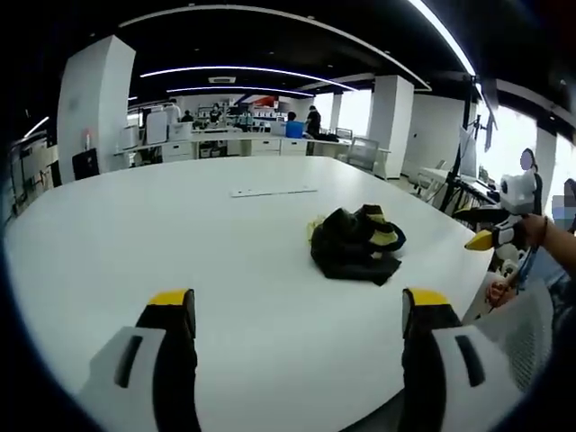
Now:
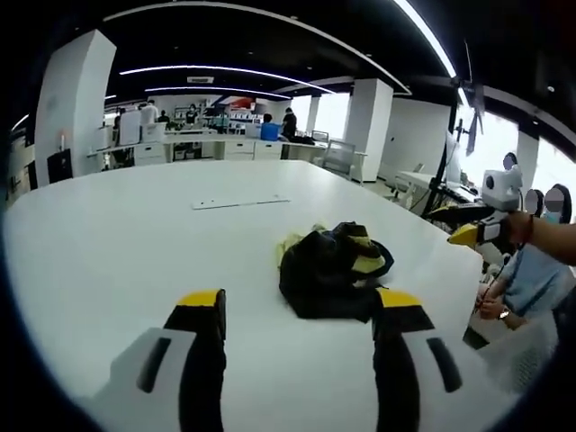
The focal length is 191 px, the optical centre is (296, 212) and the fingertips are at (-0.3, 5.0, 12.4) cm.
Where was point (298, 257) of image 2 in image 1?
[326, 230]
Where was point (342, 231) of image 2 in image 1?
[361, 212]
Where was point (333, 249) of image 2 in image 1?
[354, 225]
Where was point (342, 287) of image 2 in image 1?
[362, 255]
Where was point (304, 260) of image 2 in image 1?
[331, 233]
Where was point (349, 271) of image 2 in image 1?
[367, 242]
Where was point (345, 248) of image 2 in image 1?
[364, 225]
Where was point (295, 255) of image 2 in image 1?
[324, 228]
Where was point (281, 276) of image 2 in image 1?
[312, 246]
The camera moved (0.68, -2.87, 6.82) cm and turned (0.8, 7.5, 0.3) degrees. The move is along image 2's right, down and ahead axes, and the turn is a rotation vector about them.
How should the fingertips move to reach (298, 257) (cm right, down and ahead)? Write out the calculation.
In image 1: (326, 230)
Lens distortion: small
Without the rotation = (326, 230) rotated by (-0.8, -7.5, -0.3) degrees = (301, 232)
Disparity in y = 232 - 257 = -25 px
Pixels from centre = 232 - 212 = 20 px
Depth = (focal length * move down - pixels from centre * move ahead) / disparity = (191 * (-2.87) - 20 * 6.82) / (-25) = (-548.17 - 136.4) / (-25) = -684.57 / (-25) = 27.4 cm
Right of the camera: about 0.3 cm
Down from the camera: about 6.7 cm
Offset = (right, down, depth) - fingertips = (0.3, 6.7, 27.4) - (-0.3, 5.0, 12.4) = (0.6, 1.7, 15.0) cm
Between the fingers? no
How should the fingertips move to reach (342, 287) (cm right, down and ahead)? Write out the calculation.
In image 1: (362, 255)
Lens distortion: too large to triangulate
Estimated depth: about 25.5 cm
Right of the camera: about 6.6 cm
Down from the camera: about 10.9 cm
Offset = (right, down, depth) - fingertips = (6.6, 10.9, 25.5) - (-0.3, 5.0, 12.4) = (6.9, 5.9, 13.1) cm
Between the fingers? no
